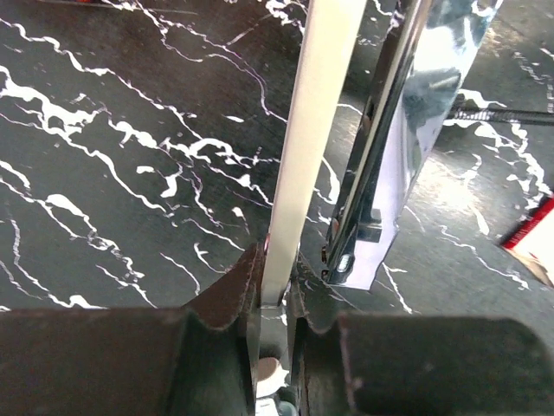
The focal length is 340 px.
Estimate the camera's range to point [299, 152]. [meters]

Estimated at 0.084 meters.

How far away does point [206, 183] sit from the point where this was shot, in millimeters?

222 millimeters.

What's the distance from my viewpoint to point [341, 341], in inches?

The depth is 1.6 inches.

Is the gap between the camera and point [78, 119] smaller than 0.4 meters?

Yes

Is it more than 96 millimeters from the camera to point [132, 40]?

Yes

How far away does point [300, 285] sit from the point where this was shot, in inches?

Roughly 3.9 inches from the viewpoint.

